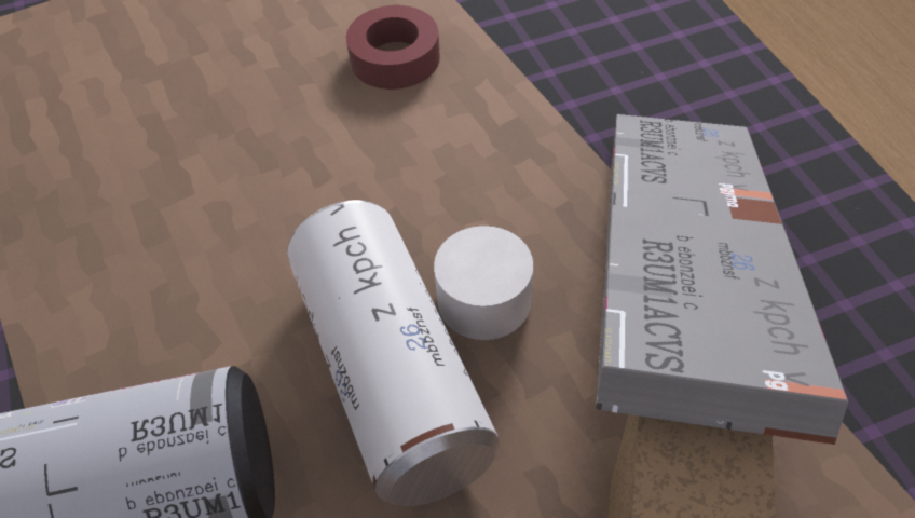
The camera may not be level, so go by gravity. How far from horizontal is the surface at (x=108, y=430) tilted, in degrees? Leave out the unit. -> 3
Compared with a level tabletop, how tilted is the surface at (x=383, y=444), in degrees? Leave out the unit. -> 43
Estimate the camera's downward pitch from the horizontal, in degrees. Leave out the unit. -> 53
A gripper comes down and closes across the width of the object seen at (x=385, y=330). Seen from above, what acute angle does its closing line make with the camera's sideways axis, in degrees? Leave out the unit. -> 20
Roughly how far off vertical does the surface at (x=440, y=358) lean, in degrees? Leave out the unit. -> 53
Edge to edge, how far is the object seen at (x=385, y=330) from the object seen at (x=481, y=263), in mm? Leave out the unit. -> 6
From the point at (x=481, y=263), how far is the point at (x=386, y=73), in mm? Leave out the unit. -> 163
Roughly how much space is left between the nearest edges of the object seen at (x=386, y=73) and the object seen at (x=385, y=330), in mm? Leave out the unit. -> 123
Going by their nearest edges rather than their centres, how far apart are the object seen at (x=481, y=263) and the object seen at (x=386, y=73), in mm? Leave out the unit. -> 138
